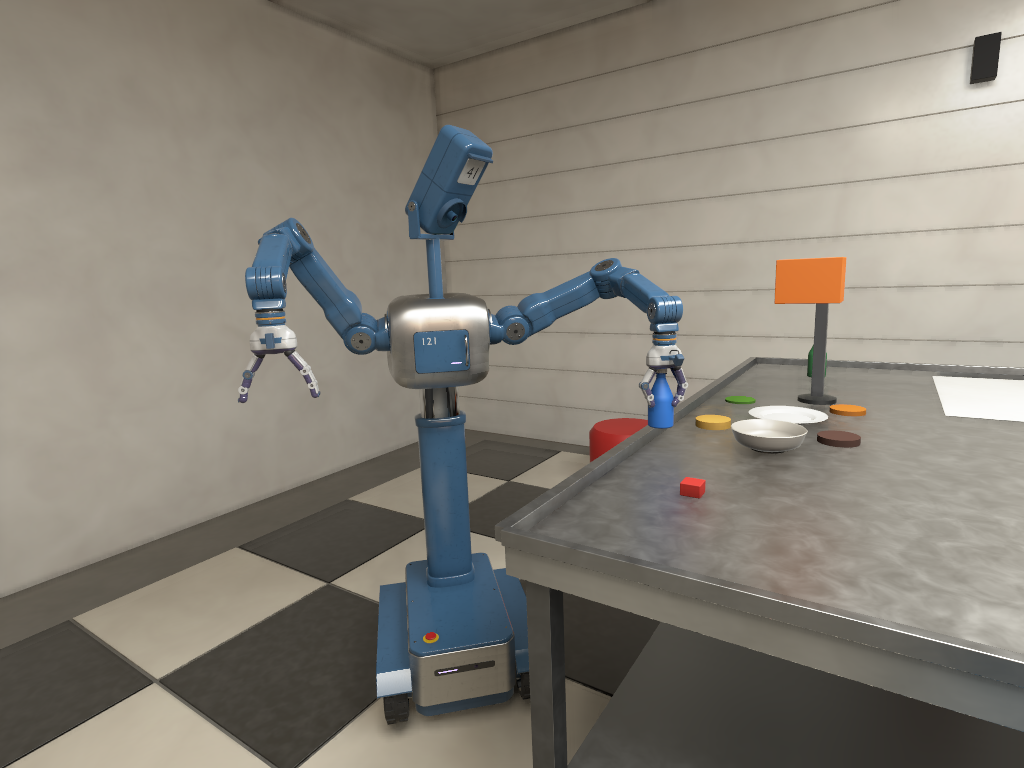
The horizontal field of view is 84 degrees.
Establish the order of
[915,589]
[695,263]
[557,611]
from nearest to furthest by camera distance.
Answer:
[915,589] → [557,611] → [695,263]

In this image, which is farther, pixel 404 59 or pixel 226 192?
pixel 404 59

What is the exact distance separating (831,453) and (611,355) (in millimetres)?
2881

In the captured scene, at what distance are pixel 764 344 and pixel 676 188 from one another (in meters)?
1.186

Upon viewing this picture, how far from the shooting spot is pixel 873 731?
1221 mm

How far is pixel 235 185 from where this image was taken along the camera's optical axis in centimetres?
336.4

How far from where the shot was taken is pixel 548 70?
163.13 inches

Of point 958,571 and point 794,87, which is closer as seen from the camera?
point 958,571

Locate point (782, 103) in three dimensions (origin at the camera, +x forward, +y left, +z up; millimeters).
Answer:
(3372, -1609, 1669)

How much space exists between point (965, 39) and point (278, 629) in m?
4.277

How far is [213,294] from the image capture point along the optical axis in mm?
3299

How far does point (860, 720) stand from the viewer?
1.251m

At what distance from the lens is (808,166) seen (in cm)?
335.5

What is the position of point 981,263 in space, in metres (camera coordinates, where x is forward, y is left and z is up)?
(3.002, -2.486, 0.638)

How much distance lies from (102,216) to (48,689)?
6.938 ft

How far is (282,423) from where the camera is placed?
3.737 m

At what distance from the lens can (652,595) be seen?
857 millimetres

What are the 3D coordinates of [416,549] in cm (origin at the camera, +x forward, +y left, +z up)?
(287.4, 48.4, -83.9)

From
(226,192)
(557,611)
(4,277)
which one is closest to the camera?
(557,611)

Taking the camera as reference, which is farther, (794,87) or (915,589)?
(794,87)

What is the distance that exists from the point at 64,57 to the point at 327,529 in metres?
2.611

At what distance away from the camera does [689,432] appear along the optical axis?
1.643m

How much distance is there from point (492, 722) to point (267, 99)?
3603 millimetres
